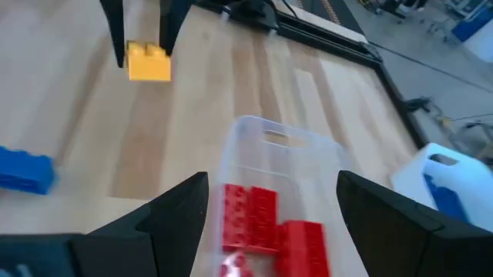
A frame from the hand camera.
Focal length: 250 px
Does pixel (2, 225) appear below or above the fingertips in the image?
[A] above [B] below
[B] below
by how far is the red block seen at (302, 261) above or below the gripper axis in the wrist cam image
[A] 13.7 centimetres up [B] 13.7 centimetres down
[B] 13.7 centimetres down
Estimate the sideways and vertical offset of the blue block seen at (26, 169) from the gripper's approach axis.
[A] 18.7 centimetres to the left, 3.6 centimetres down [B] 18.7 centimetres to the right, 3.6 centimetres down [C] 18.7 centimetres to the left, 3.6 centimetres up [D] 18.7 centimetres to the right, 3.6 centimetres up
[A] 18.7 centimetres to the left, 3.6 centimetres down
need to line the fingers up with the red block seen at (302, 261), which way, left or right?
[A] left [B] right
[B] right
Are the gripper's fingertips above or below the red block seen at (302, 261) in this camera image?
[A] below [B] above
[B] above
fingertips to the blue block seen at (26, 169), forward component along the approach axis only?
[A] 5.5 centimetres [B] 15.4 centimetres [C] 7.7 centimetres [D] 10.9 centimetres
[C] 7.7 centimetres
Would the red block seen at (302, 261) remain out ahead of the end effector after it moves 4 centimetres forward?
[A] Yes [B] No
[A] Yes
